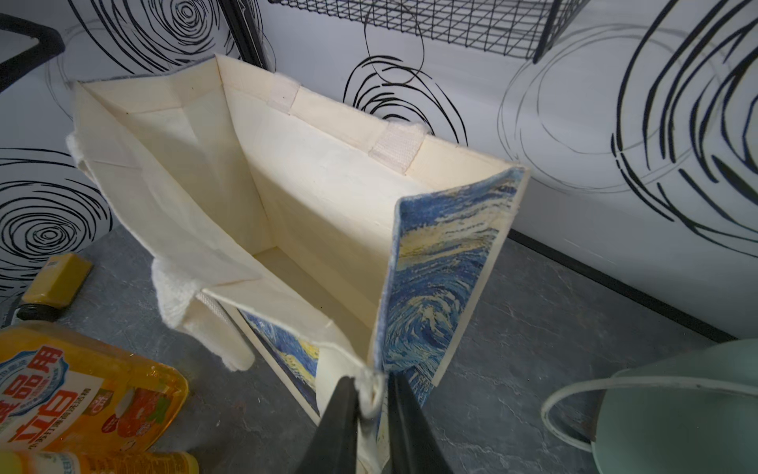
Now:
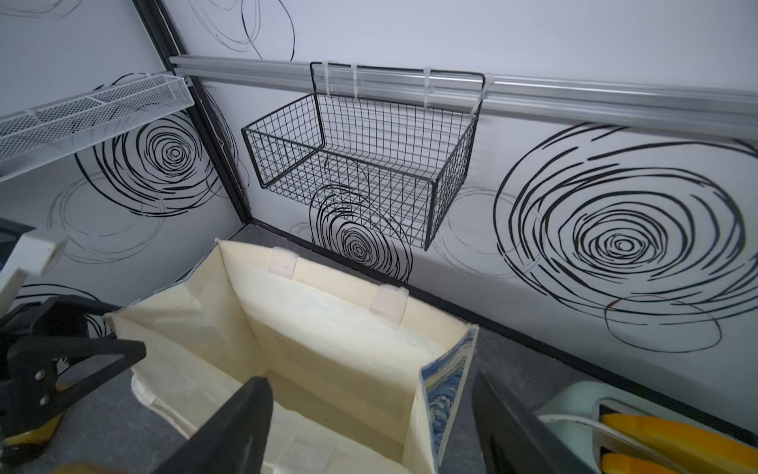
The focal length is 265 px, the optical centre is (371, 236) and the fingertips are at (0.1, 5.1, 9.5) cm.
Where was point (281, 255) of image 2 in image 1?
[282, 82]
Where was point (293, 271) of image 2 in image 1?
[292, 103]
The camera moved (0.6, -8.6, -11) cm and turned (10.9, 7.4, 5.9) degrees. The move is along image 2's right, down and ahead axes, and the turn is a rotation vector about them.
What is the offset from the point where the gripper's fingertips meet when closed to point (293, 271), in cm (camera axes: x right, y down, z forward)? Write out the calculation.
In image 1: (292, 103)
Lens distortion: small, but non-square pixels can throw off triangulation
Depth ≈ 33.2 cm
Right of the camera ≈ -9.7 cm
Down from the camera ≈ 4.1 cm
Offset = (right, down, depth) - fingertips = (-9.7, 4.1, 33.2) - (0.1, 5.1, 9.5) = (-9.8, -1.0, 23.7) cm
Between the fingers? no
